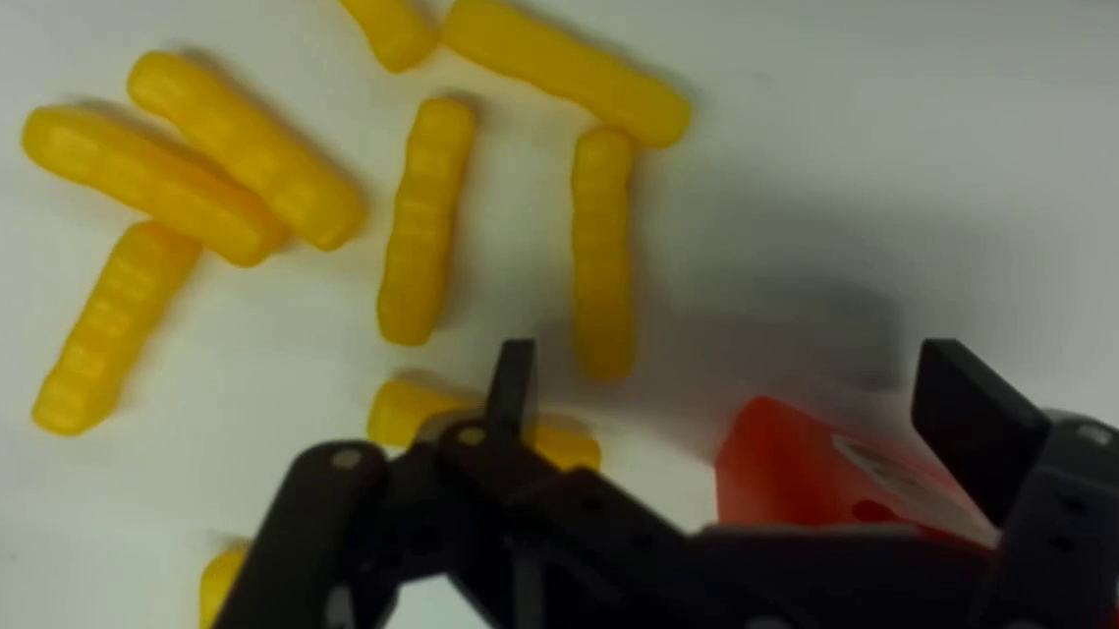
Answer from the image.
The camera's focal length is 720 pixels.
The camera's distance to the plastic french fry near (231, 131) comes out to 149 millimeters.
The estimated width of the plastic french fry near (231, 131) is 15 millimeters.
